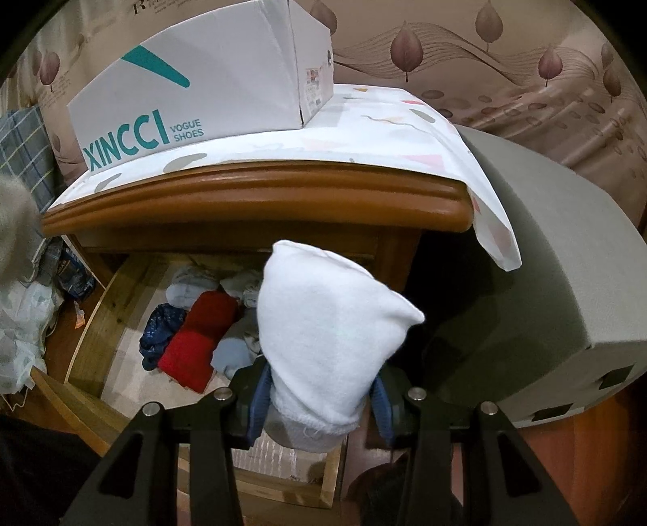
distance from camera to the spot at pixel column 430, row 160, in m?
0.112 m.
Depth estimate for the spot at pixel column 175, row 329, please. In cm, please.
27.8 cm.
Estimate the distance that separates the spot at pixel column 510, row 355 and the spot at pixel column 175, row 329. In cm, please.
36.4 cm.
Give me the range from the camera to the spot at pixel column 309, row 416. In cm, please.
8.7 cm.
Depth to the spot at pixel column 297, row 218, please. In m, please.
0.124 m.
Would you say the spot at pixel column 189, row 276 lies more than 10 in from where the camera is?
Yes.
